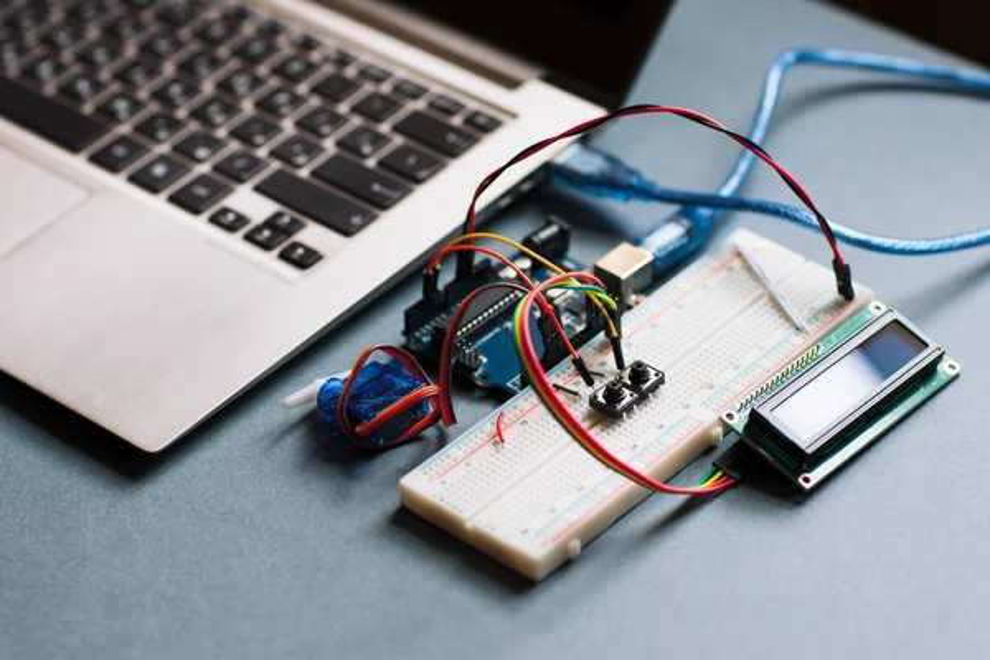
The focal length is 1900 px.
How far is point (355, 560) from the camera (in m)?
0.569
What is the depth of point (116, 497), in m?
0.587
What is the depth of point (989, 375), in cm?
62.7
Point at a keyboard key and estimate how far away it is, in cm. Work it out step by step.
Location: (315, 203)
Endpoints: (261, 182), (367, 225)
Span in pixels = √((367 − 261)² + (225 − 182)²) = 114 px
Actual span ≈ 3.9 cm
Distance = focal length × actual span / span in pixels = 1900 × 3.9 / 114 = 65.0 cm
